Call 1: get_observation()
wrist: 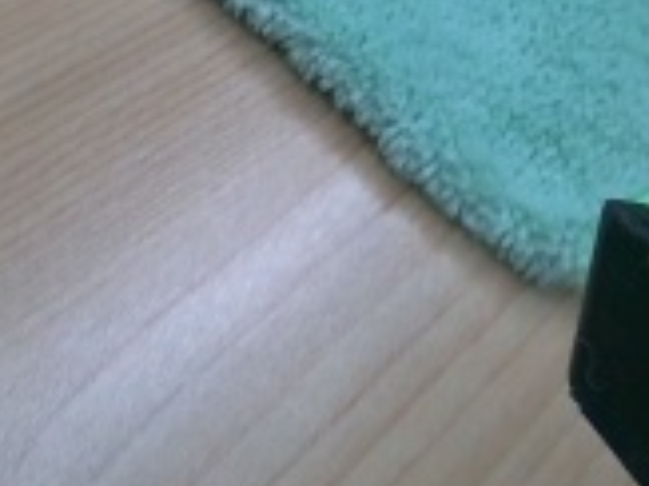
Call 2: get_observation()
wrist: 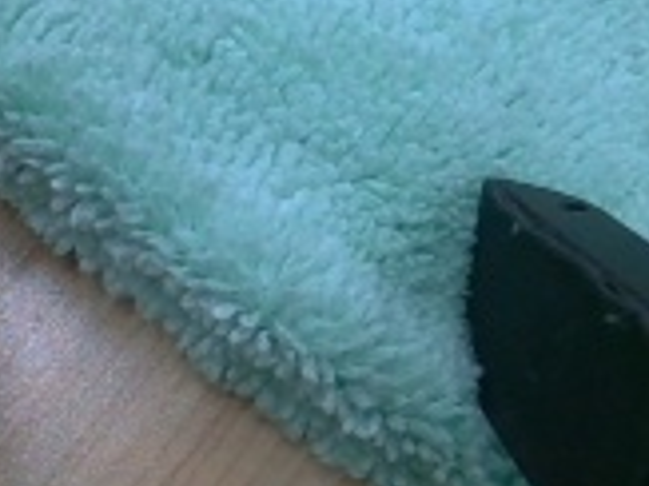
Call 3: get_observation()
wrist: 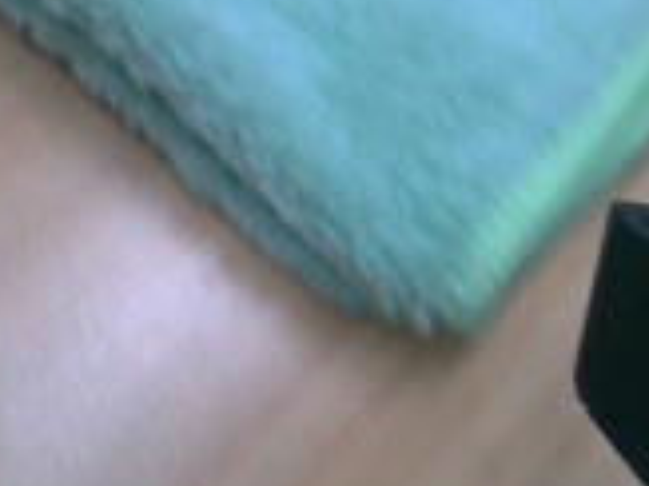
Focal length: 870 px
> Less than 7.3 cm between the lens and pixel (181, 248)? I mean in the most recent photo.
no
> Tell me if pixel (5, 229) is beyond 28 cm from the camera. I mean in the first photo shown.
no
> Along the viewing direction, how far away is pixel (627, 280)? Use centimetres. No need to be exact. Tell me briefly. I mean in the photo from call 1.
About 10 cm.
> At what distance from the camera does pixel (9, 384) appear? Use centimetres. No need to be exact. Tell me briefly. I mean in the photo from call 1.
It's roughly 13 cm from the lens.
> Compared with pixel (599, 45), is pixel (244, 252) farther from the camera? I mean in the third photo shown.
no
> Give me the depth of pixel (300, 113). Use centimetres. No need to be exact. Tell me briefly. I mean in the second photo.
Somewhere near 10 cm.
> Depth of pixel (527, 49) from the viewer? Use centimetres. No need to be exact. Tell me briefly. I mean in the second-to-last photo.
Close to 11 cm.
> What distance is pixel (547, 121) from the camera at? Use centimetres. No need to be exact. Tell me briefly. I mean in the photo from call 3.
About 16 cm from the camera.
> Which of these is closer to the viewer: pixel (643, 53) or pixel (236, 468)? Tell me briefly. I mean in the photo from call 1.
It's pixel (236, 468).
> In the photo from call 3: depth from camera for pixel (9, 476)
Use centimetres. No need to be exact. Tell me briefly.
Around 12 cm.
